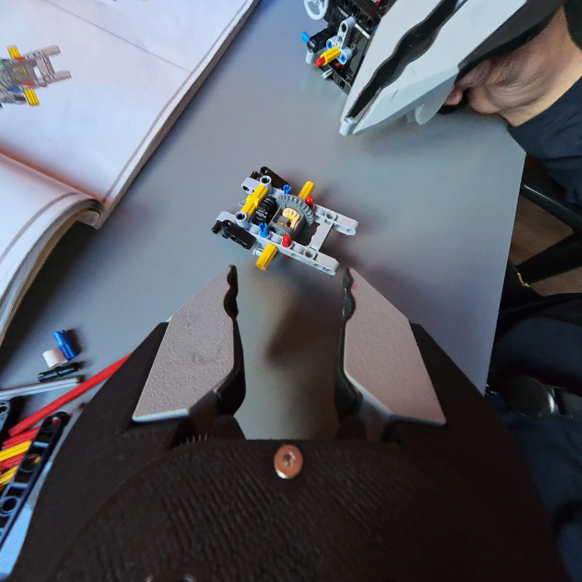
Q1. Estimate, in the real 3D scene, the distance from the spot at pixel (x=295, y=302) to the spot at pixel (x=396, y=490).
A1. Looks like 5.0 in.

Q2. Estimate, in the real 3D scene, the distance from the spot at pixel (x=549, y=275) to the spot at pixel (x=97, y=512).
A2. Looks like 23.3 in.

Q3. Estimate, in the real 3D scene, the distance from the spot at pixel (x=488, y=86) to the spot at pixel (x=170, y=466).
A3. Looks like 12.8 in.

